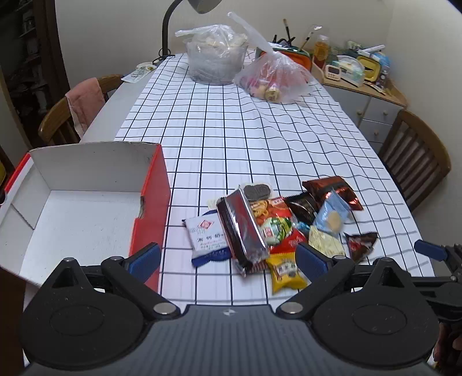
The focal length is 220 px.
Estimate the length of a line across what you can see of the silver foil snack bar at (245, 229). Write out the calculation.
Actual size ≈ 4.6 cm
Edge pixels: (226, 237), (257, 225)
Apparent size = sqrt((257 - 226)^2 + (237 - 225)^2) = 33 px
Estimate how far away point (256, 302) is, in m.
0.258
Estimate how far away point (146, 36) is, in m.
0.784
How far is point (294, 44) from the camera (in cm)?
87.2
